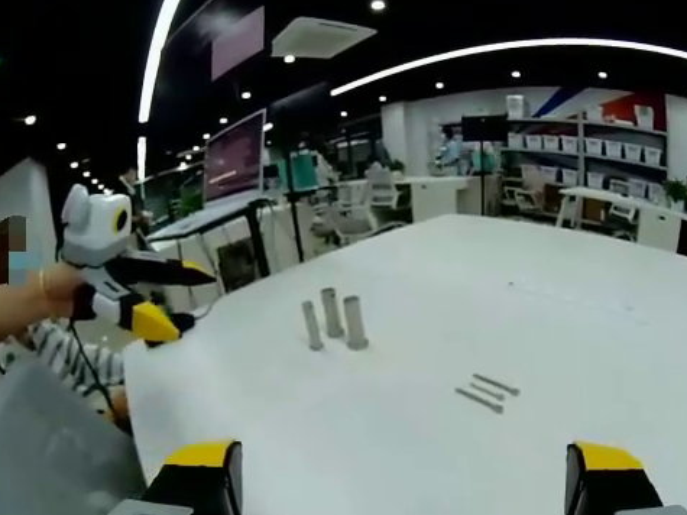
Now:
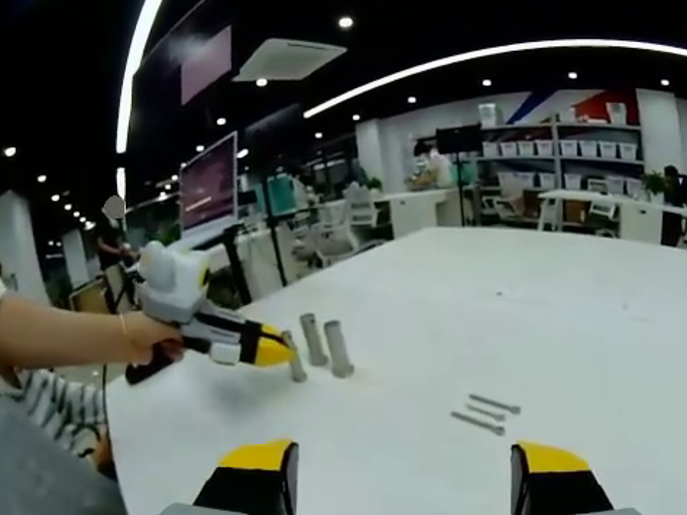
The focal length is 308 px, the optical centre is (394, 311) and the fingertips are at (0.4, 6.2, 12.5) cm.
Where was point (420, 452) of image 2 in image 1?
[424, 422]
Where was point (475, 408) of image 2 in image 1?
[477, 386]
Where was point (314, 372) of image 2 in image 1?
[330, 343]
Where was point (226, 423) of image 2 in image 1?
[243, 387]
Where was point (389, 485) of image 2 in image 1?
[394, 451]
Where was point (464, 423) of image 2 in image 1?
[467, 399]
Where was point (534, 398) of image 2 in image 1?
[534, 383]
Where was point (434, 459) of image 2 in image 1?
[437, 430]
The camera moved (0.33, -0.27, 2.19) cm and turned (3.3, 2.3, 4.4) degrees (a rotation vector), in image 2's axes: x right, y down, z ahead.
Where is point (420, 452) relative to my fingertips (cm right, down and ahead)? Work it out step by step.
In image 1: (424, 422)
Lens distortion: too large to triangulate
Depth by eye ≈ 23.3 cm
Right of the camera ≈ 2.1 cm
Down from the camera ≈ 11.5 cm
From the fingertips = (right, down, depth) − fingertips = (2.1, 11.5, 23.3) − (0.4, 6.2, 12.5) = (1.7, 5.3, 10.8) cm
Between the fingers? no
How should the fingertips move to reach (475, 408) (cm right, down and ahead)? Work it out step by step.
In image 1: (477, 386)
Lens distortion: small
Without the rotation = (477, 386) rotated by (-3.3, -2.3, -4.4) degrees = (471, 398)
Shift in y = 398 − 408 = -10 px
Pixels from centre = 398 − 311 = 87 px
Depth = (focal length × move down − pixels from centre × move ahead) / shift = (308 × (-0.27) − 87 × 2.19) / (-10) = (-83.16 − 190.53) / (-10) = -273.69 / (-10) = 27.4 cm
Right of the camera ≈ 7.6 cm
Down from the camera ≈ 9.1 cm
From the fingertips = (right, down, depth) − fingertips = (7.6, 9.1, 27.4) − (0.4, 6.2, 12.5) = (7.2, 2.9, 14.9) cm
Between the fingers? no
